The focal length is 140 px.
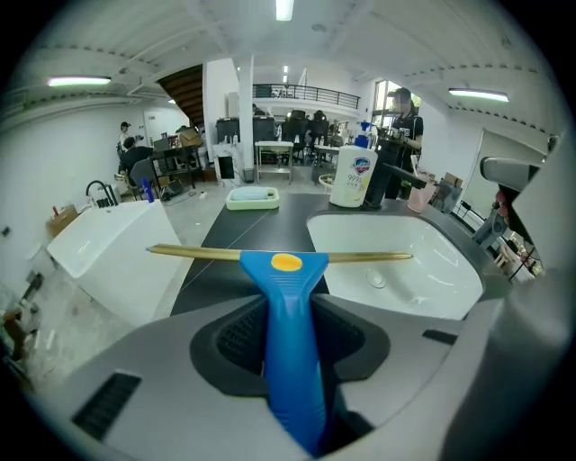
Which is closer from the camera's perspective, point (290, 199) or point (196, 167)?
point (290, 199)

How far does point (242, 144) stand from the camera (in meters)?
2.606

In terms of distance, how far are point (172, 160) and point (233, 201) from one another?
3990 mm

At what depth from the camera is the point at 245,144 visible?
2668 millimetres

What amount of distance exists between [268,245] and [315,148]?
3111 millimetres

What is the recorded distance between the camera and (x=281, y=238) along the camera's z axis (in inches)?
10.05

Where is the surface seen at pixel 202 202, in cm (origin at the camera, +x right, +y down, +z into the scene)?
(-156.4, -47.9, 223.2)

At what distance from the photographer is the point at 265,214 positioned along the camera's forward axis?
313mm

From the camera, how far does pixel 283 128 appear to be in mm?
2758

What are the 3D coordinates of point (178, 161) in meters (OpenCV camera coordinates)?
(-2.732, -1.676, 2.677)

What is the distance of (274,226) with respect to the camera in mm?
282

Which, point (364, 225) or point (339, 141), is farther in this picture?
point (339, 141)

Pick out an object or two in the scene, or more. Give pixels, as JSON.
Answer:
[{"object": "blue plastic squeegee", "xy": [286, 279]}]

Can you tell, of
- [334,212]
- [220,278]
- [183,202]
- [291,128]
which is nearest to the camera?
[220,278]

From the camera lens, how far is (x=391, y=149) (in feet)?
0.879

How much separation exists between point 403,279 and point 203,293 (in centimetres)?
32.8

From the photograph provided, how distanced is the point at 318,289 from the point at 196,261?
193mm

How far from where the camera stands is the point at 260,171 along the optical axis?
2899 mm
